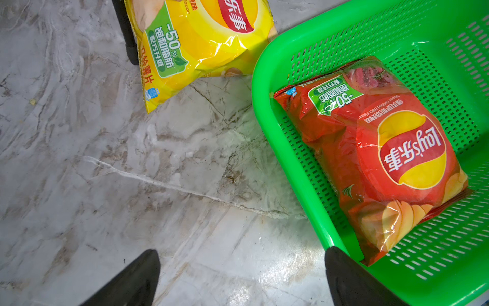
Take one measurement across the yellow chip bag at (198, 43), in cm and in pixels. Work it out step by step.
True size ≈ 16.8 cm
Edges: (138, 56), (275, 28)
Apparent size = sqrt((275 - 138)^2 + (56 - 28)^2) = 140 px
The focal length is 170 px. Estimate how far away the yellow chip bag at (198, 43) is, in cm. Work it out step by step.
Distance from the camera = focal length * true size / apparent size = 170 * 16.8 / 140 = 20.4 cm
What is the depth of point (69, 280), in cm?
21.3
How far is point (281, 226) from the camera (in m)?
0.232
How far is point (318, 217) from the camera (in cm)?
14.0
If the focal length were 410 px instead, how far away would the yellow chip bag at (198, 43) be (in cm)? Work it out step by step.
Distance from the camera = focal length * true size / apparent size = 410 * 16.8 / 140 = 49.2 cm
